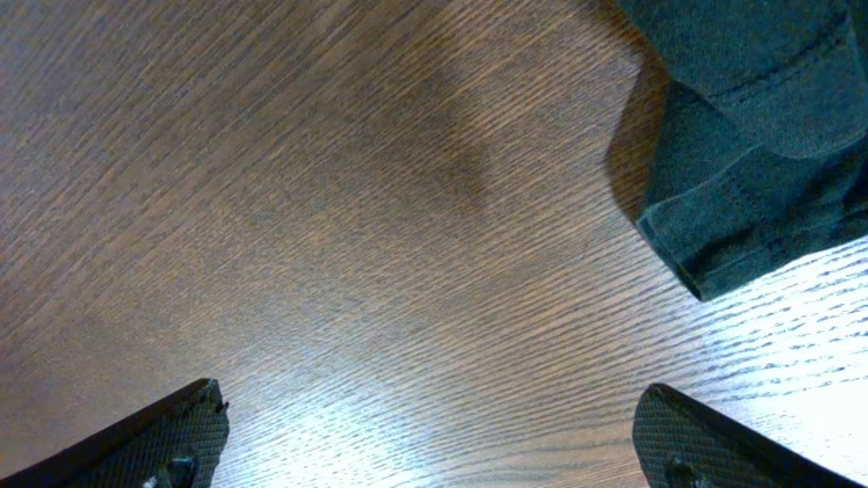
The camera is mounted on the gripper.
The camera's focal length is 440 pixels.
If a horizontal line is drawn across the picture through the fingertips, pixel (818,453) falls below it.
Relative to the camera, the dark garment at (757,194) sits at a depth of 4.8 inches.
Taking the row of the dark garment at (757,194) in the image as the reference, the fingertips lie below it.
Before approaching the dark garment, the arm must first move 3.6 inches right and 1.3 inches up.
